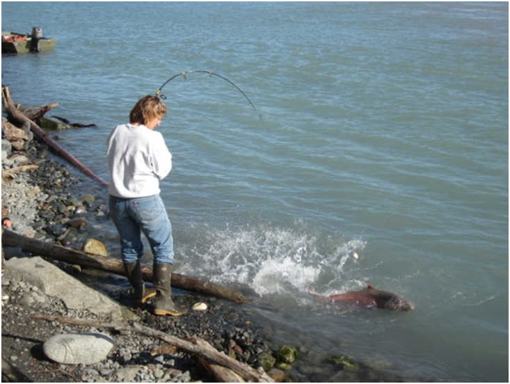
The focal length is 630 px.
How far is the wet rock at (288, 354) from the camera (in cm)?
586.3
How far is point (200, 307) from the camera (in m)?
6.492
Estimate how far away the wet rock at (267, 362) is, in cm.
568.0
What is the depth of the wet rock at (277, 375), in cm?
553.1
